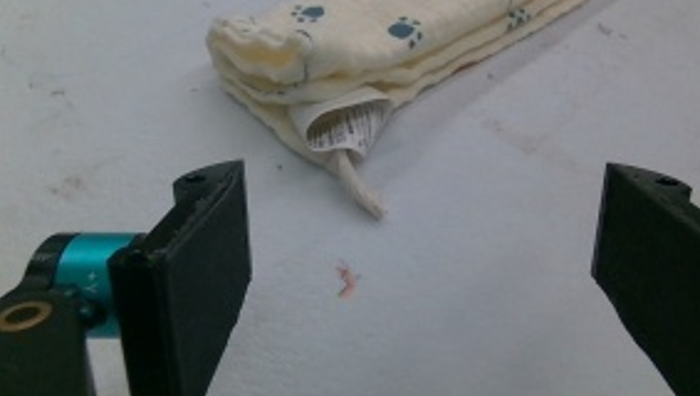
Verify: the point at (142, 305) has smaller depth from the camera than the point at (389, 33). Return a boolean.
True

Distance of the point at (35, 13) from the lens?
26.7 centimeters.

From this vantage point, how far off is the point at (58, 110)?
22.5 centimeters.

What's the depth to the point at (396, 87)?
21.9 centimeters.

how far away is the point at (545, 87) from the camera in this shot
23.4 centimeters.

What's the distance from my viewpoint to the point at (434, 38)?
21.5 centimeters.

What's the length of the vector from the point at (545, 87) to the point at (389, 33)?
7.8 centimeters.

